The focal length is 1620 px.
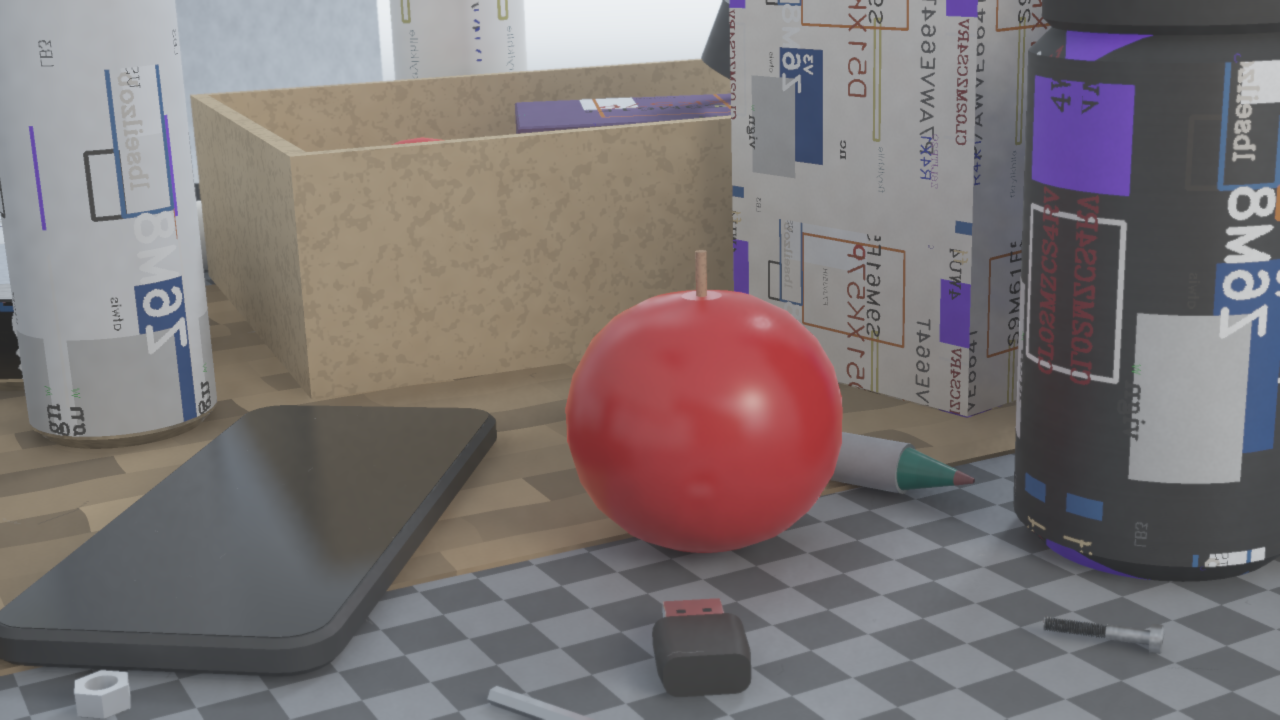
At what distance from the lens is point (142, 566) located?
0.35 meters

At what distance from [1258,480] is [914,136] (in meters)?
0.15

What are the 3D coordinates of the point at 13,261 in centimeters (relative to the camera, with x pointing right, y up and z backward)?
(-17.3, 2.7, -44.9)

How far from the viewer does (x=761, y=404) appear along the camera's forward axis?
13.51 inches

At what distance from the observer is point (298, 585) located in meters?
0.34

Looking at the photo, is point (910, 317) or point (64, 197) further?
point (910, 317)

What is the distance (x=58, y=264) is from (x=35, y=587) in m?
0.13

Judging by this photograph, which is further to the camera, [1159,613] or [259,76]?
[259,76]

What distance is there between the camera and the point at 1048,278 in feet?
1.14

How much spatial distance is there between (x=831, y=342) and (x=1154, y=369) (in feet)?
0.55

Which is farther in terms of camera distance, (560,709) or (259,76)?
(259,76)

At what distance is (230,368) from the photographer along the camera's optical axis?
537 millimetres

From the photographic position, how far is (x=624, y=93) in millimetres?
724

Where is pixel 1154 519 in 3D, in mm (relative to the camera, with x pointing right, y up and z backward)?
(109, -34, -343)

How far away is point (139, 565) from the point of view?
35.4 centimetres

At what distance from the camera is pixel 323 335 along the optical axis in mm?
496

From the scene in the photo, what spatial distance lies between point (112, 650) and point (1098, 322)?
21.1 cm
